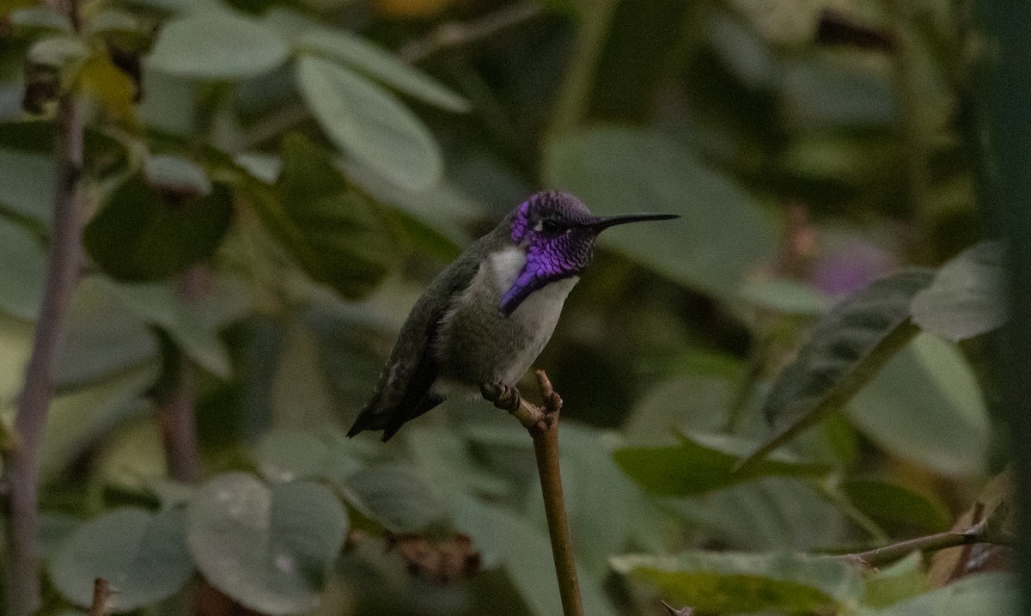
Prompt: What's the z-distance of the hummingbird at pixel <490, 311> from the camera? Report lengths in inches.
Response: 14.4 in

